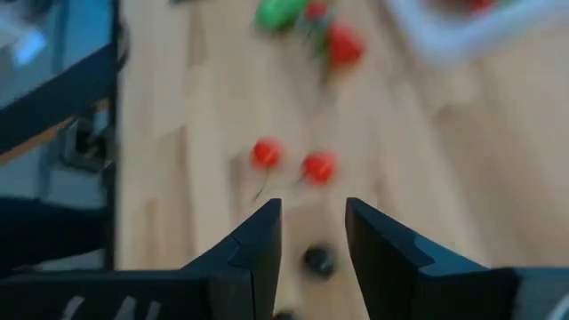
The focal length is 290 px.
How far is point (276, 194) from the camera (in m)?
0.250
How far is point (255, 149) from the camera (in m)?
0.249
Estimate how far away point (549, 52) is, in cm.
20.7
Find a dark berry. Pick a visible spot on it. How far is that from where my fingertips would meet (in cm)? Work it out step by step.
Where the fingertips would meet: at (318, 210), depth ≈ 10.9 cm
Dark berry: at (317, 260), depth ≈ 20.5 cm
Ahead = object depth - fingertip depth = 20.5 - 10.9 = 9.6 cm
Right of the fingertips ≈ 0.9 cm
Down from the fingertips ≈ 5.3 cm
Total distance = √(ahead² + right² + down²) = √(9.6² + 0.9² + 5.3²) = 11.0 cm
